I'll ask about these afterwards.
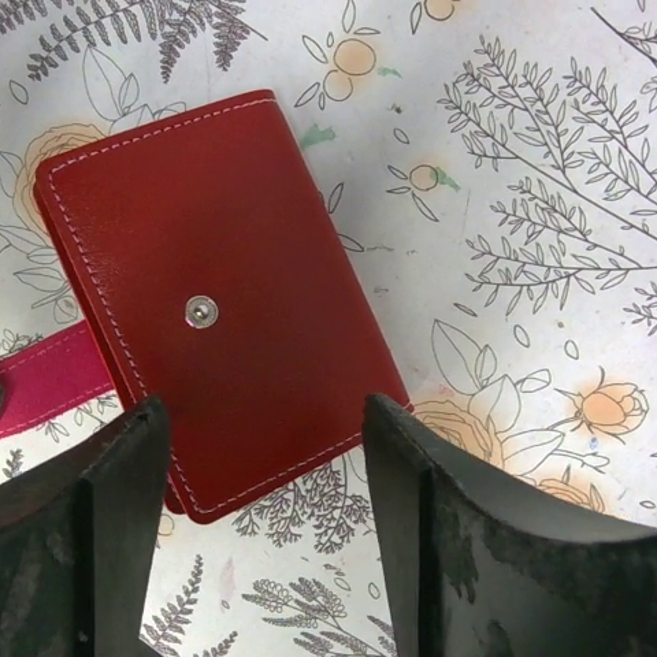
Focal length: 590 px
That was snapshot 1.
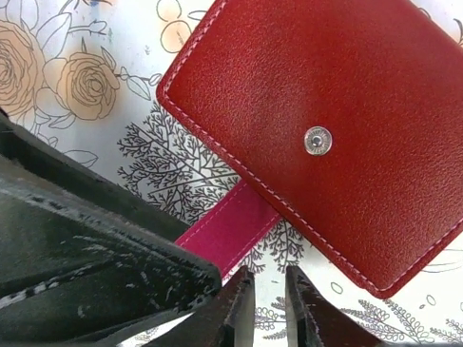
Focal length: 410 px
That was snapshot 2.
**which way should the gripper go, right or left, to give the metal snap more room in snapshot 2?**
Left.

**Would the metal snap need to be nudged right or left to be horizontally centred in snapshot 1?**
Right.

